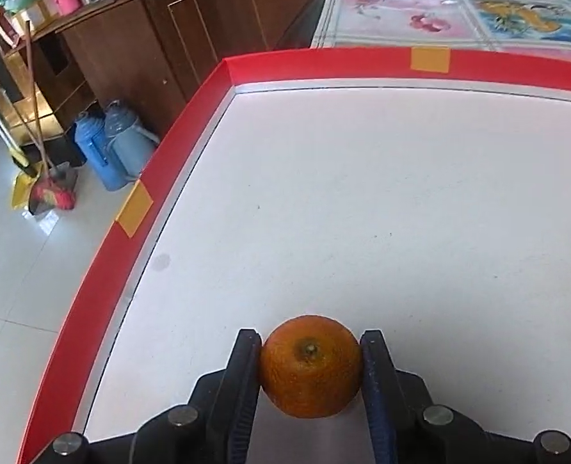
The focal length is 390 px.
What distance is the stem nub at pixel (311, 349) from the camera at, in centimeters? 10.3 cm
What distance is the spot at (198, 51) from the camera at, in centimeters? 133.8 cm
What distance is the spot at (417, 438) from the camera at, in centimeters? 7.1 cm
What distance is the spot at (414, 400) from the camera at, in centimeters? 8.2 cm
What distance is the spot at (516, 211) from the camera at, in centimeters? 15.1 cm
